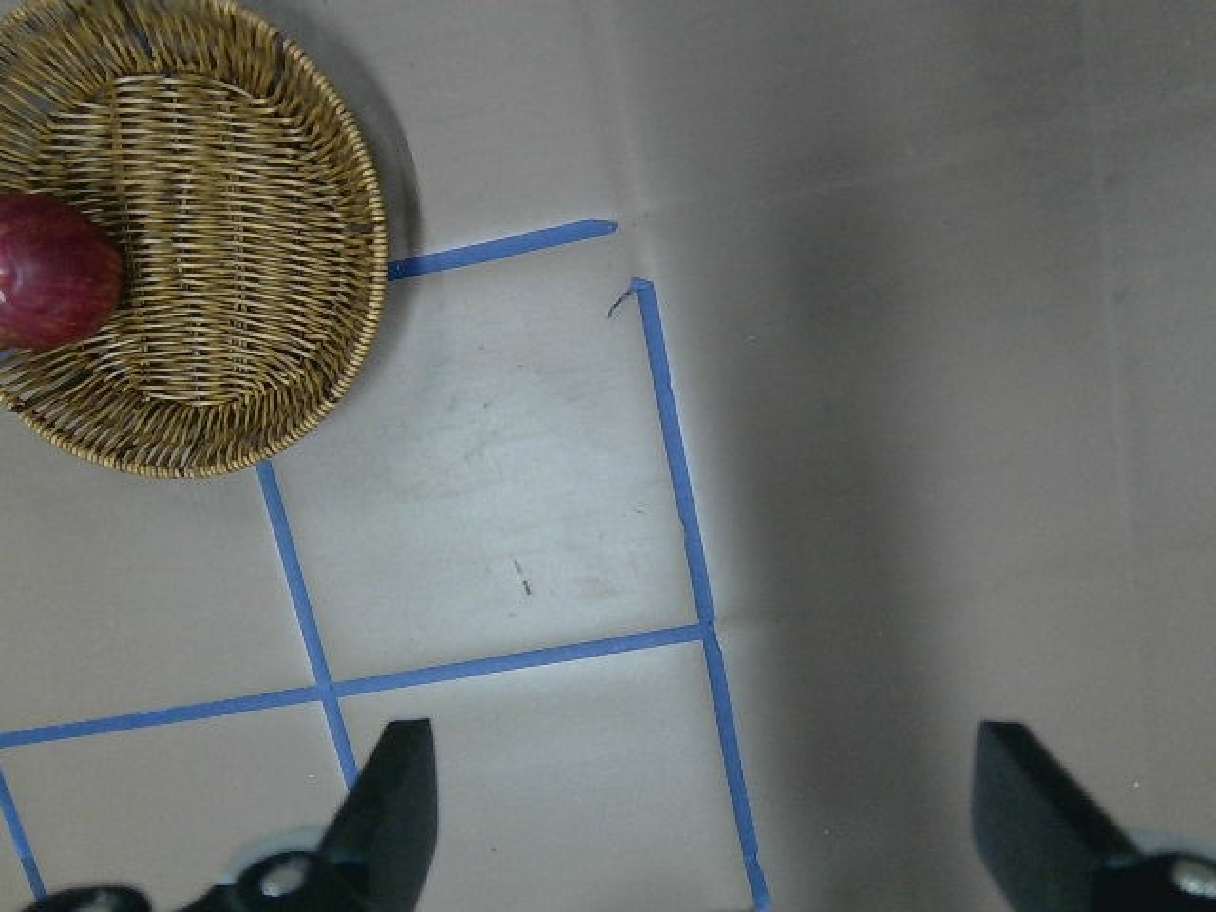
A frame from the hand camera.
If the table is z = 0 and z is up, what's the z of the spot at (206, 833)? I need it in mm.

0

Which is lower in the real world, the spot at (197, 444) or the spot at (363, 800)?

spot at (197, 444)

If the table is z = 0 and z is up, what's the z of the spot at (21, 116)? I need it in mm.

17

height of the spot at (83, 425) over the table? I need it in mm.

26

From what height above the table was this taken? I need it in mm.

484

